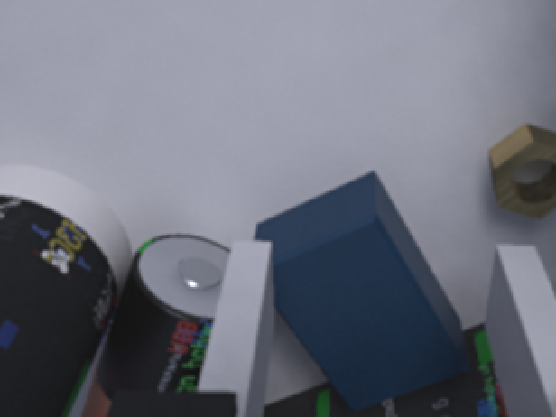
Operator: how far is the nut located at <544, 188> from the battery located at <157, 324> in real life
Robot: The direct distance between the battery located at <157, 324> and the nut located at <544, 188> works out to 0.100 metres.
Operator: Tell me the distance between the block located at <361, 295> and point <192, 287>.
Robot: The vector from the block located at <361, 295> to point <192, 287> has a length of 0.042 metres.
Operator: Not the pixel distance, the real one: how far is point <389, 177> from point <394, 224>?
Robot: The actual distance between point <389, 177> and point <394, 224> is close to 0.014 metres.
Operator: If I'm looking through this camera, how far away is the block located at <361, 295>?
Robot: The block located at <361, 295> is at a depth of 0.176 metres.
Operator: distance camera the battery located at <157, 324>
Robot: The distance between the lens and the battery located at <157, 324> is 0.175 metres.
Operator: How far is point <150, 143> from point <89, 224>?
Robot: Going straight from point <150, 143> to point <89, 224> covers 0.025 metres.
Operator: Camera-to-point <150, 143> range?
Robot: The depth of point <150, 143> is 0.187 metres.
